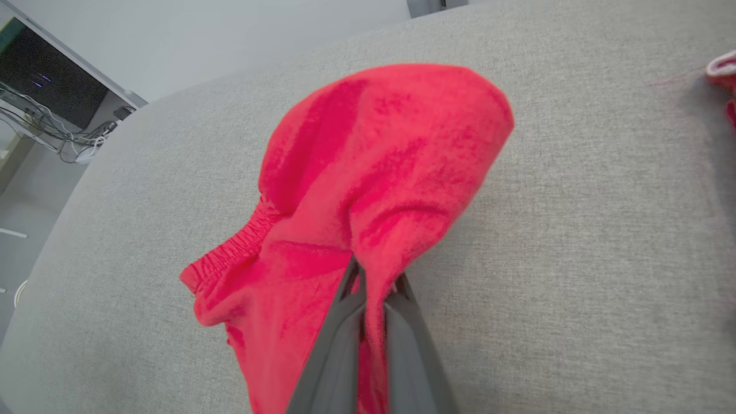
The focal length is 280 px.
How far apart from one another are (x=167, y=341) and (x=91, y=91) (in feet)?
5.613

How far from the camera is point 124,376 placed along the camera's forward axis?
0.205m

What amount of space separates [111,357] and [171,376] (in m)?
0.075

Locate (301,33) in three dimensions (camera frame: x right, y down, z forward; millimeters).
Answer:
(-148, -394, 644)

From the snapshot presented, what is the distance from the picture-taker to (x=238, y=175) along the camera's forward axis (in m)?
0.255

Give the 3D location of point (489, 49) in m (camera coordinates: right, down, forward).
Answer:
(0.100, -0.127, 0.227)

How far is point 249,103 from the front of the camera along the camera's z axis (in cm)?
32.0

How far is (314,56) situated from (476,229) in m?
0.284

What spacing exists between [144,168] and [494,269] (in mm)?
394

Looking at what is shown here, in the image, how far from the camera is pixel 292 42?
2.189ft

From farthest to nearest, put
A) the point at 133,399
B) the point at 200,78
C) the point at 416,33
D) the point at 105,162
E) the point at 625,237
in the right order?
the point at 200,78 > the point at 105,162 > the point at 416,33 > the point at 133,399 > the point at 625,237

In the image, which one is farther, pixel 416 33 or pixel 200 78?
pixel 200 78

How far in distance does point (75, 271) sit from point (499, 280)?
40.7 cm

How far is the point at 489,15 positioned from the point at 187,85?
0.905 meters

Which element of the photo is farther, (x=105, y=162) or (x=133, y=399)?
(x=105, y=162)

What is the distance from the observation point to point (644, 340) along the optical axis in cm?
11.1

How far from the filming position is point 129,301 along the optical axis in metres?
0.234

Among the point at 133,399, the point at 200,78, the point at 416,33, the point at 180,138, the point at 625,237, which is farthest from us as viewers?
the point at 200,78

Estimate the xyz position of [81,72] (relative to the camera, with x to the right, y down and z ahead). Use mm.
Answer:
(-1313, -612, 1242)

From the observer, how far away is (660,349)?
0.108 m

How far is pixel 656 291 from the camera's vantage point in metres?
0.116

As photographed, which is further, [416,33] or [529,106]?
[416,33]

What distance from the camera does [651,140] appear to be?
14.5cm
